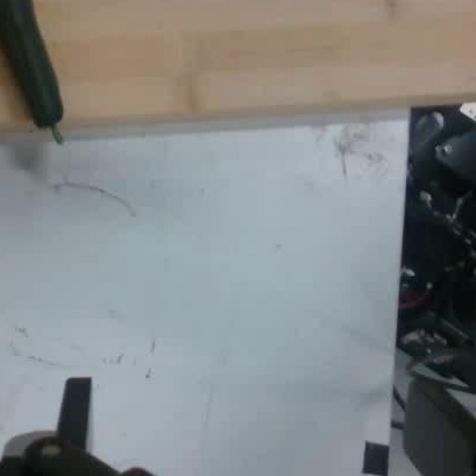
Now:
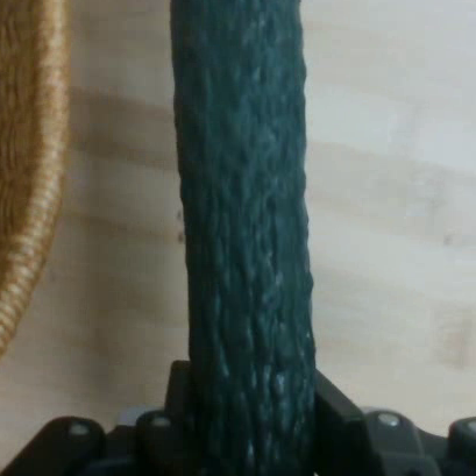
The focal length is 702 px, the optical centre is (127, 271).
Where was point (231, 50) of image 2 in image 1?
out of view
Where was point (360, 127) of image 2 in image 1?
out of view
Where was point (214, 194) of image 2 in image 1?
out of view
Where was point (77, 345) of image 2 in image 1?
out of view
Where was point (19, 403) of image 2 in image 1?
out of view
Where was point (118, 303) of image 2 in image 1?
out of view
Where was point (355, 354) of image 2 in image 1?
out of view
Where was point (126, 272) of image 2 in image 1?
out of view
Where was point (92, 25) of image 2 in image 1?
out of view
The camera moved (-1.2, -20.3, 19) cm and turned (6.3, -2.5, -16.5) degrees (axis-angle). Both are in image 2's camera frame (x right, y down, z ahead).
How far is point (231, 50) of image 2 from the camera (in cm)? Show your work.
Same point in image 1: out of view, so can't triangulate
Estimated depth ≈ 14.2 cm
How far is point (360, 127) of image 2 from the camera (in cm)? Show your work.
Same point in image 1: out of view, so can't triangulate
Estimated depth ≈ 25.7 cm
